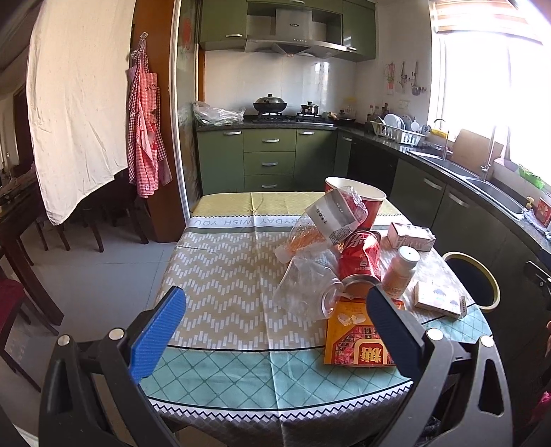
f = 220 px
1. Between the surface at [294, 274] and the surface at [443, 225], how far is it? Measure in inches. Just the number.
37.6
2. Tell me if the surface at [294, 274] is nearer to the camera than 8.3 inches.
no
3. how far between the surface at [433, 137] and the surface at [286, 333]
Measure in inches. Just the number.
69.7
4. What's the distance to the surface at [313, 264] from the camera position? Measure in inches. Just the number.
11.4
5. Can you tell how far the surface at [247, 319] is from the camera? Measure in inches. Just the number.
11.3
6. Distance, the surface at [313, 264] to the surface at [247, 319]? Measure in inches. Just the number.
4.8
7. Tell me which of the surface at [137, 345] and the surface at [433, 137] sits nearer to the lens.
surface at [137, 345]
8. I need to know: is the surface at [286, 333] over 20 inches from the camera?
no
